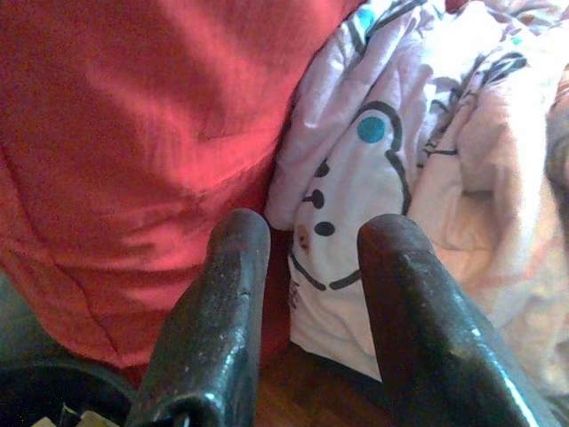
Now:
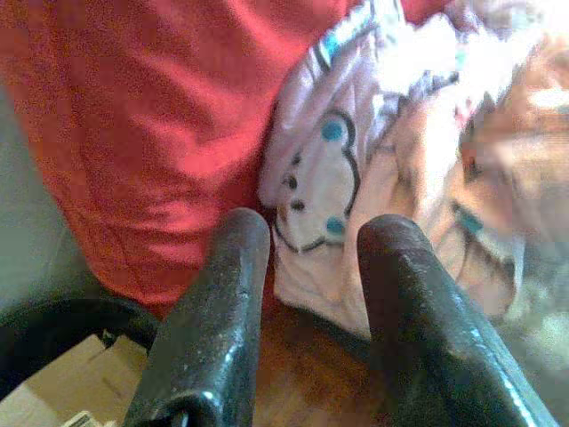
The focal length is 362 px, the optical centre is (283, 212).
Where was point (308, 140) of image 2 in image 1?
[339, 141]
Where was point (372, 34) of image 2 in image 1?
[417, 10]
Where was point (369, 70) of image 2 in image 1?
[418, 52]
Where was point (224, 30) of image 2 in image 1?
out of view
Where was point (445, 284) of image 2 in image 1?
on the gripper
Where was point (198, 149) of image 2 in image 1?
[200, 150]
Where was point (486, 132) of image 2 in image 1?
out of view
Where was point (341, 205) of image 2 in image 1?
hidden
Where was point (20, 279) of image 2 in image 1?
out of view
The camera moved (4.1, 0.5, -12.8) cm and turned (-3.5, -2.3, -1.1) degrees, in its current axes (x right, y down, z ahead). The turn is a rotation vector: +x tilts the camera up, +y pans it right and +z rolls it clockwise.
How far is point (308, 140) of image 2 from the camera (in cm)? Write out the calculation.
In image 1: (339, 141)
Lens distortion: small
With the camera's turn undone = (339, 141) rotated by (3.5, 2.3, 1.1) degrees = (356, 118)
Shift in x = 356 - 308 = 48 px
Pixels from centre = 356 - 283 = 73 px
Depth = (focal length * move right - pixels from centre * move ahead) / shift = (362 * 4.1 - 73 * (-12.8)) / 48 = (1484.2 - (-934.4)) / 48 = 2418.6 / 48 = 50.4 cm
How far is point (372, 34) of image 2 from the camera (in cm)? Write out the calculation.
In image 1: (417, 10)
Lens distortion: small
With the camera's turn undone = (417, 10) rotated by (3.5, 2.3, 1.1) degrees = (444, -21)
Shift in x = 444 - 372 = 72 px
Pixels from centre = 444 - 283 = 161 px
Depth = (focal length * move right - pixels from centre * move ahead) / shift = (362 * 4.1 - 161 * (-12.8)) / 72 = (1484.2 - (-2060.8)) / 72 = 3545 / 72 = 49.2 cm
